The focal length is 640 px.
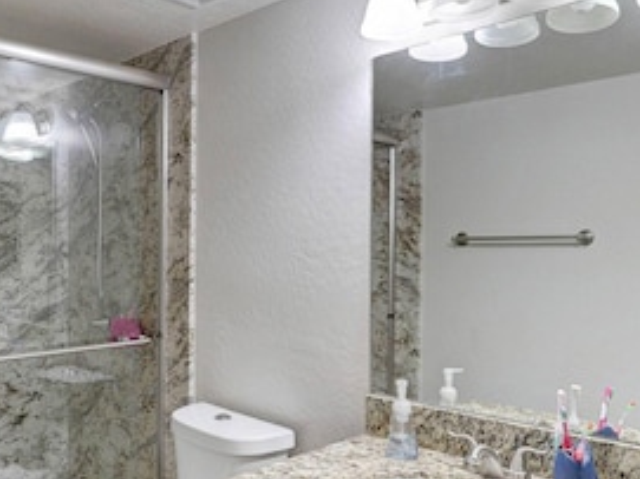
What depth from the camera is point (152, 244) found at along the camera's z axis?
2.49 metres

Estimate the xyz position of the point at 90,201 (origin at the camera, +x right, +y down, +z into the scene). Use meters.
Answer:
(-0.87, -0.14, 2.42)

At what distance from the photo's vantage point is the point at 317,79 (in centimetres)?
195

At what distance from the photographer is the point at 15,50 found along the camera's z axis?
2084mm

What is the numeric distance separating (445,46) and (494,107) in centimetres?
22

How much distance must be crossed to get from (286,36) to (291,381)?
1.09m

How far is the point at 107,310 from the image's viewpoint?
7.96 ft

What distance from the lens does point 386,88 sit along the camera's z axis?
1776 mm

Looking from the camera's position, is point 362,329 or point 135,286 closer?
point 362,329

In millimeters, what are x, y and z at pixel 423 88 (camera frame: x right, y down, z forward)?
(270, -391, 1695)

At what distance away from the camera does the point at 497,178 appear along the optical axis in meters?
1.56

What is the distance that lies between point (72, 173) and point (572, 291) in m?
1.80

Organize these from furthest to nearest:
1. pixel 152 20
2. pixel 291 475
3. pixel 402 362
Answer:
pixel 152 20 > pixel 402 362 > pixel 291 475

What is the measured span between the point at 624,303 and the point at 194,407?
141 centimetres

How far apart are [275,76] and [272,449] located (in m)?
1.16

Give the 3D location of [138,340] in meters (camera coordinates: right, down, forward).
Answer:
(-0.70, 0.39, 2.42)

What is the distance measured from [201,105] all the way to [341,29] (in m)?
0.69

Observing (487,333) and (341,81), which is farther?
(341,81)

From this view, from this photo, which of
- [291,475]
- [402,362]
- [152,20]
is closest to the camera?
[291,475]

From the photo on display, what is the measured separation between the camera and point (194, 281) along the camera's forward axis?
2370mm

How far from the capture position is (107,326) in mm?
2414

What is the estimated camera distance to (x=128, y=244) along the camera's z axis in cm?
248

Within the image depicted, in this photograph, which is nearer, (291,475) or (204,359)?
(291,475)
